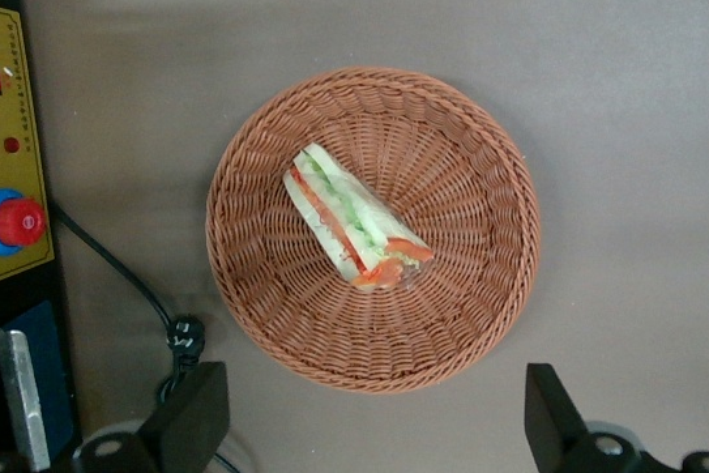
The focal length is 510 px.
- How much should the hand move in the plane normal to the approach direction to point right at the sandwich near [358, 221] in cm? Roughly is fine.
- left by 3 cm, up by 0 cm
- State whether the round reddish-brown basket near [257, 294] appears left or right of the gripper.
- left
